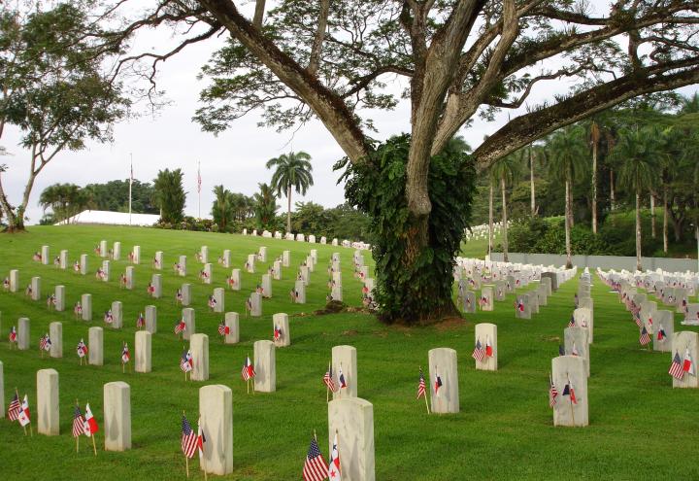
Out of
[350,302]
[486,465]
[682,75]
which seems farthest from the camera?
[350,302]

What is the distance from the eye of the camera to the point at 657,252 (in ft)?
195

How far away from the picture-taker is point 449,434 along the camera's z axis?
27.7 feet

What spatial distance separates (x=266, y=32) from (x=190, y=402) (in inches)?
460

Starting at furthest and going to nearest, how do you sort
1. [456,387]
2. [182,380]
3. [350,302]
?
[350,302] > [182,380] > [456,387]

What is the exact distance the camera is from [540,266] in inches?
1618

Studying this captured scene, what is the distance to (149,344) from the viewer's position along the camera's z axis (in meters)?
13.4

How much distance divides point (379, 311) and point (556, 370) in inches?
314

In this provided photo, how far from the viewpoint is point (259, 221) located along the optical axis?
62.8m

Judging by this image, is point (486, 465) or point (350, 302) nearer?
point (486, 465)

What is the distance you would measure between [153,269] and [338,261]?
25.9 feet

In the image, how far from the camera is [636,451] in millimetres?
7445

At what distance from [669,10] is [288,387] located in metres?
11.1

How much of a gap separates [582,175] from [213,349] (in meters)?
44.5

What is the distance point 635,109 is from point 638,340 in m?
6.15

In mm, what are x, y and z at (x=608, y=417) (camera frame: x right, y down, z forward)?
(3322, 2269, 9180)

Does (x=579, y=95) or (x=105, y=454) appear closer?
(x=105, y=454)

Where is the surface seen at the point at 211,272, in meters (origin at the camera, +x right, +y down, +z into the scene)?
(-5.29, 1.22, 27.33)

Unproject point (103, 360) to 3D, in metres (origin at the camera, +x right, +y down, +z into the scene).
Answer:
(-5.06, 2.45, 14.70)

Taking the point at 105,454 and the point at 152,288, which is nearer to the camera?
the point at 105,454

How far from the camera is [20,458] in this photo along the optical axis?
27.4 feet

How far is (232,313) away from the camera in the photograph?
1587 cm

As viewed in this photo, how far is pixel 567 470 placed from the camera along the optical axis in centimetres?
694
